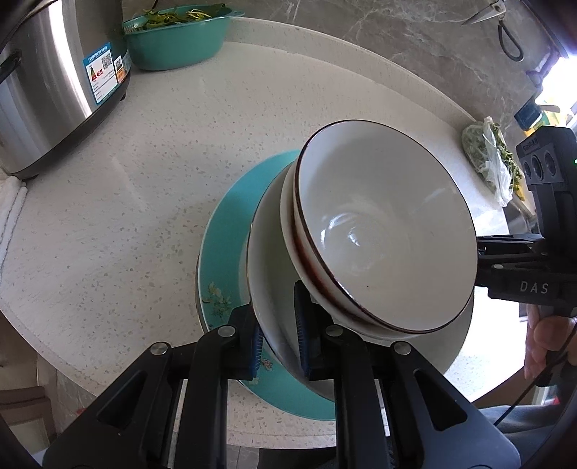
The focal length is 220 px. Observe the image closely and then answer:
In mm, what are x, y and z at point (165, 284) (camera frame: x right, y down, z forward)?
(-84, 35, 141)

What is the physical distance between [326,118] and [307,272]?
234 millimetres

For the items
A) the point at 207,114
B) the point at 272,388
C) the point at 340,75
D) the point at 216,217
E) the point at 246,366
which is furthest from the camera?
the point at 340,75

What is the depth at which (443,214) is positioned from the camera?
0.12 metres

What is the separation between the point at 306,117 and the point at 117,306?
271 mm

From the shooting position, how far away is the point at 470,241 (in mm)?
102

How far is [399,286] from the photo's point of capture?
121mm

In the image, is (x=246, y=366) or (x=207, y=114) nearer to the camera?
(x=246, y=366)

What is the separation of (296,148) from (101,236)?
20.3 centimetres

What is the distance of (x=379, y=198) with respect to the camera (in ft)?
0.43

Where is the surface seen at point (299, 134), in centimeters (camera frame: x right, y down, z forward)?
(1.8, -11.2, 22.5)

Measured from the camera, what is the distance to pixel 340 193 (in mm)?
128

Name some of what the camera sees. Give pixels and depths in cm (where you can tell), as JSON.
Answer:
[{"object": "teal flowered plate", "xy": [224, 260], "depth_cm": 12.3}, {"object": "steel rice cooker", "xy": [47, 83]}, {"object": "large white bowl", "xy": [267, 274], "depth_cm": 9.3}]

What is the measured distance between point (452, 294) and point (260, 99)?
278 mm

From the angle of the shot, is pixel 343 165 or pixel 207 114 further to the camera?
pixel 207 114

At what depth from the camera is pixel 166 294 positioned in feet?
0.45

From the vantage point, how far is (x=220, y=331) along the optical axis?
7.7 cm

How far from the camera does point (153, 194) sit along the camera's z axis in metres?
0.16
